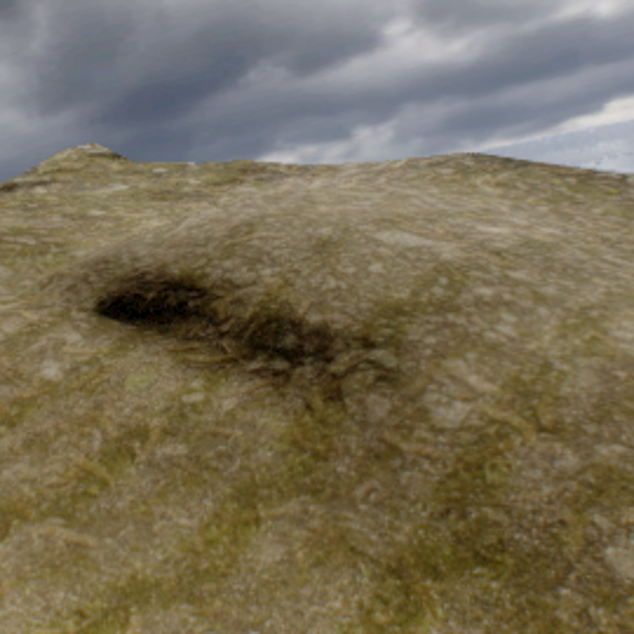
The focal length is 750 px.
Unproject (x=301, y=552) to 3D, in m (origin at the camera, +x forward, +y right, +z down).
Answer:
(13.02, -0.39, 3.57)

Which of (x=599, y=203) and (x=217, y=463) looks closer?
(x=217, y=463)

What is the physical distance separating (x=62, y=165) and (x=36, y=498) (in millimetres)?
42444

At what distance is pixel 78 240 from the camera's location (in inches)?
1124

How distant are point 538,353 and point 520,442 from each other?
3.15 m

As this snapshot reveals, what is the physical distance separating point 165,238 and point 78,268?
3.23 meters

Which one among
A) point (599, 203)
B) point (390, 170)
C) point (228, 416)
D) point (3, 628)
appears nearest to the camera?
point (3, 628)

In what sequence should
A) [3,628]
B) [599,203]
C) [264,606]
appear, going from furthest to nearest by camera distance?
1. [599,203]
2. [264,606]
3. [3,628]

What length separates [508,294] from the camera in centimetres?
1953

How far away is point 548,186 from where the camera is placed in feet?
117

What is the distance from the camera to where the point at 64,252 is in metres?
27.1

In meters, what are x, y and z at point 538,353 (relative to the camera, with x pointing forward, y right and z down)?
(17.16, 4.34, 0.56)

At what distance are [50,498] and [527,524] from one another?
7.96 m

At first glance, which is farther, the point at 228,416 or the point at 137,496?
the point at 228,416

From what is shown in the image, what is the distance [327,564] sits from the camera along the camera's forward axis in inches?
503

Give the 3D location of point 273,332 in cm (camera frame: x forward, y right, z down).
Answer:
(1826, -111, 29)

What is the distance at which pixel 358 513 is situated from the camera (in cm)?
1366

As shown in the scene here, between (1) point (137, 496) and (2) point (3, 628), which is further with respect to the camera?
(1) point (137, 496)

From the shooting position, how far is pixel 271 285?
2001 cm

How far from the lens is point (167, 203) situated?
130ft

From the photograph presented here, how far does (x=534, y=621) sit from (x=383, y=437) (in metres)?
4.04

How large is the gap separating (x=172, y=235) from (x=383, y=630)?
14561 millimetres

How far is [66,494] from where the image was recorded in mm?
14215
